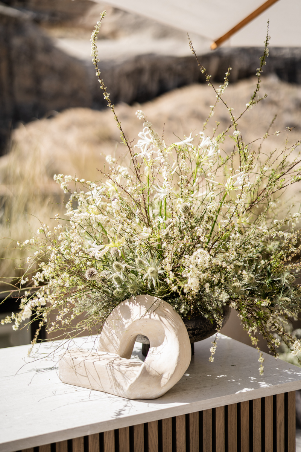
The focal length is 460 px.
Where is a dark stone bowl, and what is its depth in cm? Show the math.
Pixel: (197, 327)
Opposite edges: (137, 341), (228, 318)
Size in pixels = sqrt((228 - 137)^2 + (341 - 318)^2) = 94 px
True size ≈ 22.3 cm
Depth = focal length * true size / size in pixels = 460 * 22.3 / 94 = 109.1 cm
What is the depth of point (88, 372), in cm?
102.2
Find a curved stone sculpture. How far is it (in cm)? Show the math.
Pixel: (121, 349)
Opposite edges: (64, 382), (185, 327)
Size in pixels = sqrt((185 - 64)^2 + (382 - 327)^2) = 133 px
True size ≈ 29.0 cm
Depth = focal length * true size / size in pixels = 460 * 29.0 / 133 = 100.3 cm
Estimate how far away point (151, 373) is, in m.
0.963
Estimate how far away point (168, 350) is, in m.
0.974
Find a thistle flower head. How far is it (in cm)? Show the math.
Pixel: (153, 271)
Opposite edges: (149, 287), (155, 257)
Size in pixels = sqrt((155 - 149)^2 + (287 - 257)^2) = 31 px
True size ≈ 6.7 cm
Depth = focal length * true size / size in pixels = 460 * 6.7 / 31 = 99.4 cm
